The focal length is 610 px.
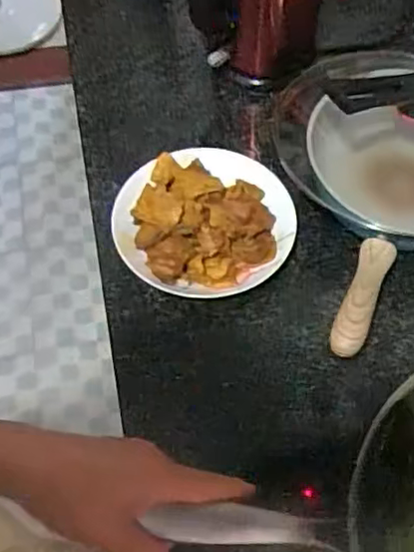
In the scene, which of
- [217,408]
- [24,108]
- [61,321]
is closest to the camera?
[217,408]

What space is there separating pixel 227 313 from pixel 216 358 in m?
0.054

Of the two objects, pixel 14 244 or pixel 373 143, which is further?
pixel 14 244

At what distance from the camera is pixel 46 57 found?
2.318 meters

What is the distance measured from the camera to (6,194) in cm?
193.4

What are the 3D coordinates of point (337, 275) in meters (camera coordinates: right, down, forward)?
(0.153, -0.001, 0.700)

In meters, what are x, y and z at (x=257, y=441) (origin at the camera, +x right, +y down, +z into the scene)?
(0.052, 0.168, 0.603)

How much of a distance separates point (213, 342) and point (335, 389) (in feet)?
0.474

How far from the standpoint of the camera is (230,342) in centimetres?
67.4

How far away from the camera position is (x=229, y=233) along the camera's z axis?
0.677 meters

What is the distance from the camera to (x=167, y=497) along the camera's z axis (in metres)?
0.390

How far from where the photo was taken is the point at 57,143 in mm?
2072

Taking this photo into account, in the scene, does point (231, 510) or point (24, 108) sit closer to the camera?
point (231, 510)

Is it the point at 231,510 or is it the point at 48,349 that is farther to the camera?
the point at 48,349

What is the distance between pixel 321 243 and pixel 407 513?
0.338 m

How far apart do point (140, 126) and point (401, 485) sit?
584 mm

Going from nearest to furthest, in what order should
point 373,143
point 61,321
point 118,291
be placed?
point 118,291, point 373,143, point 61,321

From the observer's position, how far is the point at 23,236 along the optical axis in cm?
186.9

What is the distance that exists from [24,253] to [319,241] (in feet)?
4.293

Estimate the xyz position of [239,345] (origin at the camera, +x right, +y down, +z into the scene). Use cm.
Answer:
(3.7, 7.8, 67.1)

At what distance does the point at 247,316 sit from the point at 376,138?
30.7 centimetres

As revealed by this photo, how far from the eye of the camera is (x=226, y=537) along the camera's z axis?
0.405 m

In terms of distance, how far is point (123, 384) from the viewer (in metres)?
0.650
